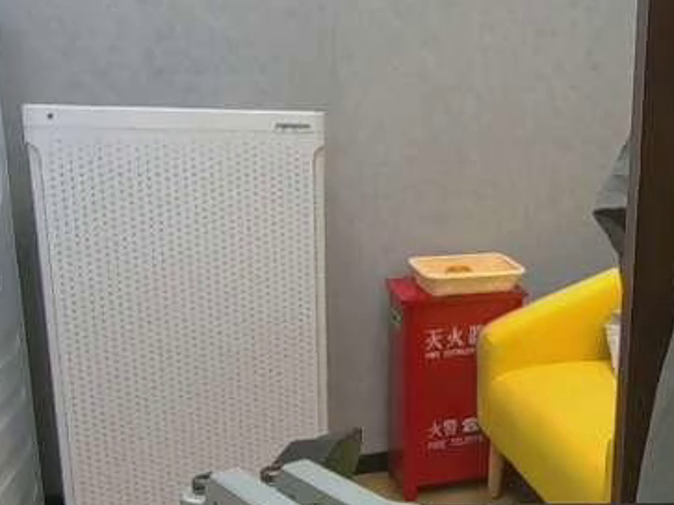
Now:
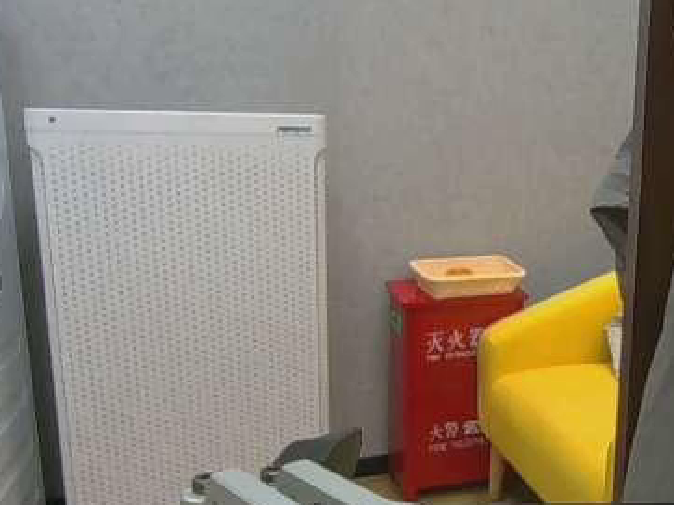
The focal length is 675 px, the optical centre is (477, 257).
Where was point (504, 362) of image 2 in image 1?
[503, 361]
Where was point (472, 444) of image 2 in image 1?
[471, 442]
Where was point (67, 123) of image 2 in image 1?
[65, 120]
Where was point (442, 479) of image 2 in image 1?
[442, 478]
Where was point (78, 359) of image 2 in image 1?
[77, 356]
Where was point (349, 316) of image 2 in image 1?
[348, 314]
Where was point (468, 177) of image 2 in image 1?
[467, 175]
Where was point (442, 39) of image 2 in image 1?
[441, 37]
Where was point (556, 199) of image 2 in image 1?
[555, 197]
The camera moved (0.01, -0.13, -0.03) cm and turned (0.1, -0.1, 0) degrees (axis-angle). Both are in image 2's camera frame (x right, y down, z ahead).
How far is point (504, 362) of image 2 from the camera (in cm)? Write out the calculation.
Match in image 1: (503, 361)
Lens distortion: small
Corrected for the turn = (503, 361) rotated by (-0.1, 0.1, 0) degrees = (504, 362)
Parallax in x = 504 - 504 = 0 px, too small to triangulate
Depth by eye ≈ 147.9 cm
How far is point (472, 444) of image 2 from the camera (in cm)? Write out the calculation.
Match in image 1: (471, 442)
Lens distortion: small
Corrected for the turn = (471, 442) rotated by (-0.1, 0.1, 0) degrees = (472, 443)
Parallax in y = 443 - 444 = -1 px, too small to triangulate
Depth by eye ≈ 160.4 cm
